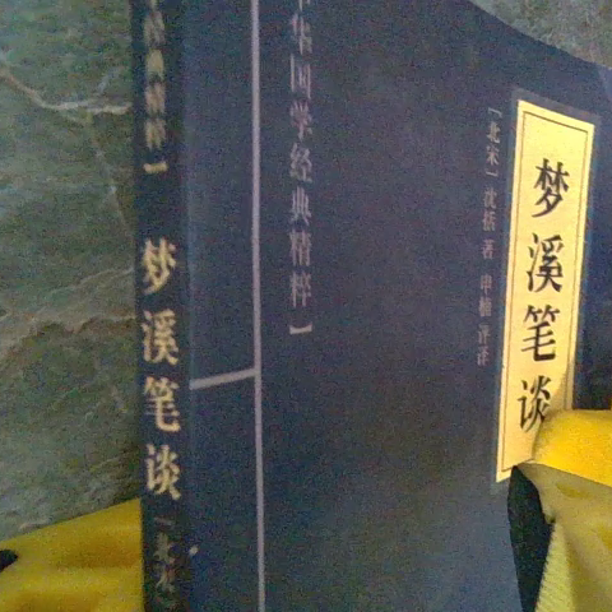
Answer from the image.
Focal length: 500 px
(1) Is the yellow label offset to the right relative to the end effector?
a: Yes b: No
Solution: a
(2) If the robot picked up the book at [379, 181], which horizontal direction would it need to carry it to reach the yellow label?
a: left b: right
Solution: b
